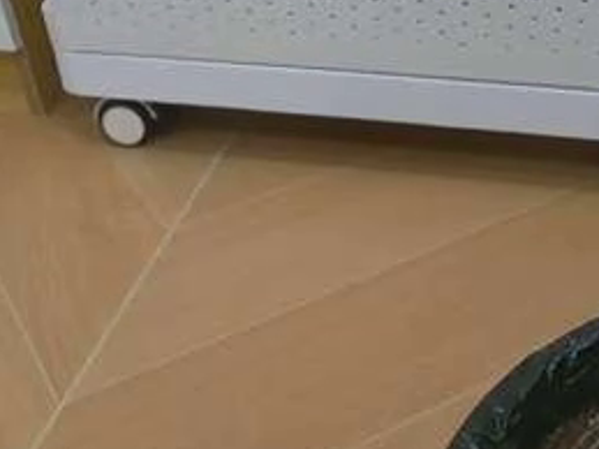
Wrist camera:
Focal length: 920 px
<question>distance from camera to the surface at column 264, row 352?
A: 0.331m
B: 0.465m
C: 0.236m
D: 0.652m</question>
<answer>D</answer>
<question>whats closer to the camera the surface at column 128, row 429 or the surface at column 227, row 283
A: the surface at column 128, row 429
B: the surface at column 227, row 283</question>
<answer>A</answer>
<question>please estimate depth for the surface at column 574, row 399
A: 1.081m
B: 0.550m
C: 0.280m
D: 2.124m</question>
<answer>C</answer>
<question>quick check: the surface at column 151, row 49 or the surface at column 461, row 283 closer to cam?
A: the surface at column 461, row 283
B: the surface at column 151, row 49</question>
<answer>A</answer>
<question>How far is the surface at column 227, row 283 away from the surface at column 461, row 283?
A: 0.395m
B: 0.181m</question>
<answer>B</answer>
